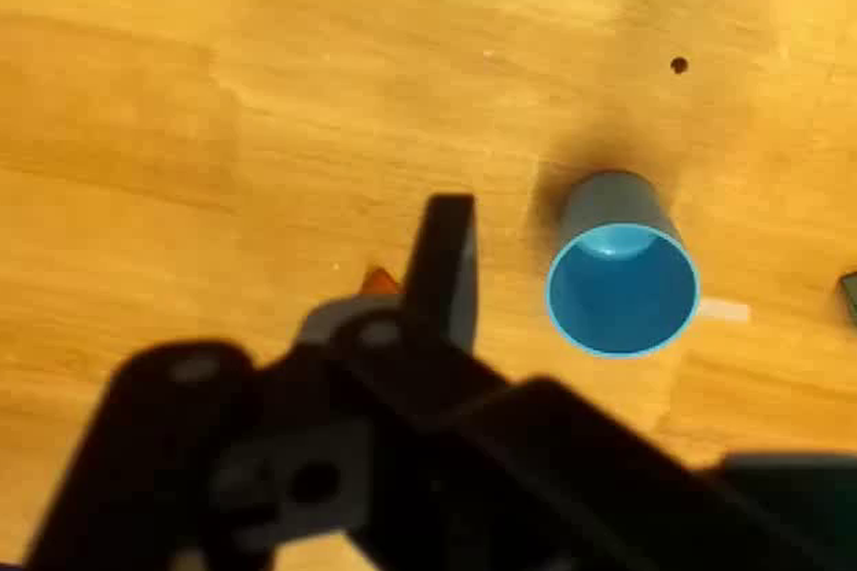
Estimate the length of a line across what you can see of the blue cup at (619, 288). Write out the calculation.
Actual size ~ 9.9 cm
Edge pixels: (571, 191), (652, 353)
Apparent size = sqrt((652 - 571)**2 + (353 - 191)**2) = 181 px
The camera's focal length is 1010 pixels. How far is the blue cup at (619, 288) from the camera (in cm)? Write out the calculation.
Depth = focal length * actual size / apparent size = 1010 * 9.9 / 181 = 55.2 cm
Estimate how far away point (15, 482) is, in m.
0.658
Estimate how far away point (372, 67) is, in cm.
54.9
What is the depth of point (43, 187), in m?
0.578
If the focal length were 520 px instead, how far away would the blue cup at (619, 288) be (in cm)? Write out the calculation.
Depth = focal length * actual size / apparent size = 520 * 9.9 / 181 = 28.4 cm
